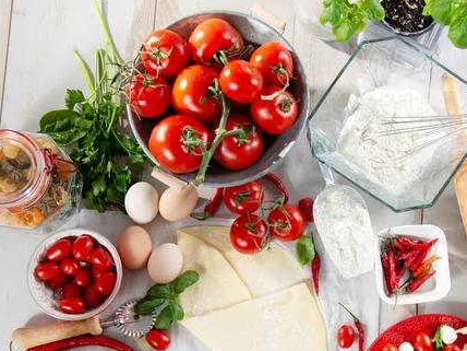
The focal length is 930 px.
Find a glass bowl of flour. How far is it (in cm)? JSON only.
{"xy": [388, 143], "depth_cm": 116.4}
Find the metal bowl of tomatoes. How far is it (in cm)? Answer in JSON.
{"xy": [211, 118], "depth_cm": 108.8}
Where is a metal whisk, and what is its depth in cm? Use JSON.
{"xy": [455, 123], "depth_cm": 115.9}
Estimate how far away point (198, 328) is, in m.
1.230
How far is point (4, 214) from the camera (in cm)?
113.6
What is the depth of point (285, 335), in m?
1.243
